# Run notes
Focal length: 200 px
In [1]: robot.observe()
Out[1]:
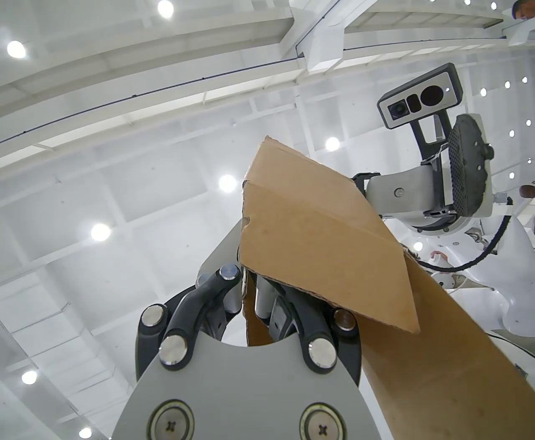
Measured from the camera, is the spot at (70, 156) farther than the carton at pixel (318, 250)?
Yes.

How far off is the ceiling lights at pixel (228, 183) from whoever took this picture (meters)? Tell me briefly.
3.6 m or so.

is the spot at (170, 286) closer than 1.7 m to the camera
No.

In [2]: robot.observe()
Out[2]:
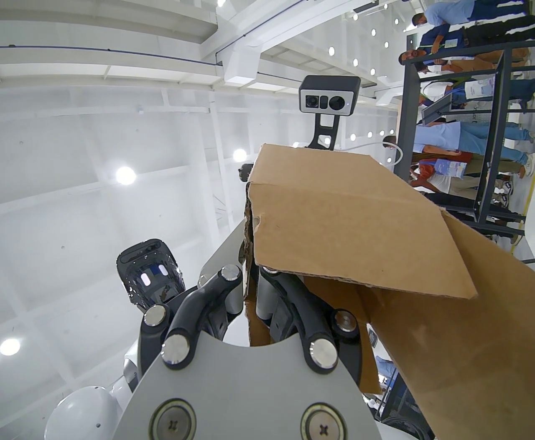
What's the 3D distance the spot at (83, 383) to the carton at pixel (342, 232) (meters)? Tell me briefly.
Roughly 5.4 m.

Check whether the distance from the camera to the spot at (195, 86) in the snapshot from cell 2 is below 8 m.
Yes.

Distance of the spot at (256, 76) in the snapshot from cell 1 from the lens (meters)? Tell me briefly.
The camera is 3.1 m from the spot at (256, 76) in the snapshot from cell 1.

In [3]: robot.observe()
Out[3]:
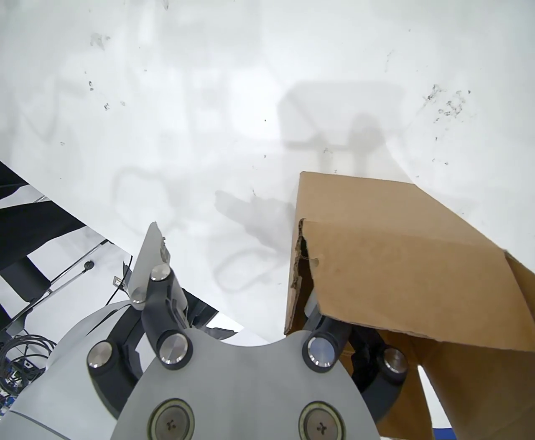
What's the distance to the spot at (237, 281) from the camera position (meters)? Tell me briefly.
Roughly 0.2 m.

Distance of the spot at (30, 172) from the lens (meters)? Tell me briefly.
Maybe 0.2 m.

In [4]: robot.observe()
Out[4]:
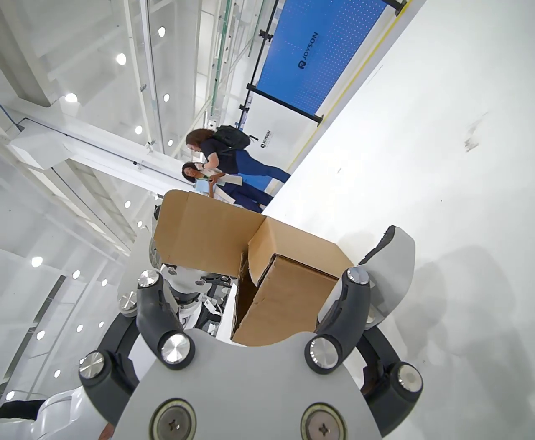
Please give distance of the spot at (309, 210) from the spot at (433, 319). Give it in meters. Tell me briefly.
My estimate is 0.2 m.

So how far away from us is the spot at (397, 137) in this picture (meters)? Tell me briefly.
Close to 0.2 m.

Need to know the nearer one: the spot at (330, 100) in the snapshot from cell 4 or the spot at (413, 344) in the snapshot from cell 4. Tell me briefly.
Pretty sure it's the spot at (413, 344) in the snapshot from cell 4.

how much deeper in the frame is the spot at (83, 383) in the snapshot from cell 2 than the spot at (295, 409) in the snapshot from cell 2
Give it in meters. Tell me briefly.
The spot at (83, 383) in the snapshot from cell 2 sits 3.3 m further back.

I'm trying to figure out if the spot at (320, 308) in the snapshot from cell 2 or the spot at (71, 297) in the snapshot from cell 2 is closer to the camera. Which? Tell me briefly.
Should be the spot at (320, 308) in the snapshot from cell 2.

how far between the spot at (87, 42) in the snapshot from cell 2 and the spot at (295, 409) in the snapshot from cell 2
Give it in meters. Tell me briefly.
I'd say 4.1 m.

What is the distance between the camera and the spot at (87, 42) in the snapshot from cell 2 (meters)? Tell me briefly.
Looks like 2.5 m.

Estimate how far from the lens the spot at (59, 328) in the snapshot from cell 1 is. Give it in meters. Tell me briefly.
Roughly 3.3 m.

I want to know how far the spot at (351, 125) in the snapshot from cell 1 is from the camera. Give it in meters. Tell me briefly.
3.8 m or so.

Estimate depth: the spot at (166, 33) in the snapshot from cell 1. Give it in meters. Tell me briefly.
That's 2.6 m.

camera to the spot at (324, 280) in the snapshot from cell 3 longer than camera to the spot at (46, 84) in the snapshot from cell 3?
No.

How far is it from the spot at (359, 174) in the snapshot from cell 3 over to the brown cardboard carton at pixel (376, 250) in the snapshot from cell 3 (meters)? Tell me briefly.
0.1 m or so.

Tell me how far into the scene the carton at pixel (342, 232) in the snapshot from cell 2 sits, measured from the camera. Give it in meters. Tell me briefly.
Roughly 0.1 m.

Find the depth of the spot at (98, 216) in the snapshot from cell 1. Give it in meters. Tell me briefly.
Somewhere near 3.3 m.

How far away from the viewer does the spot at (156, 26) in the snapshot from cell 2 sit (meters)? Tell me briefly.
Depth: 2.8 m.

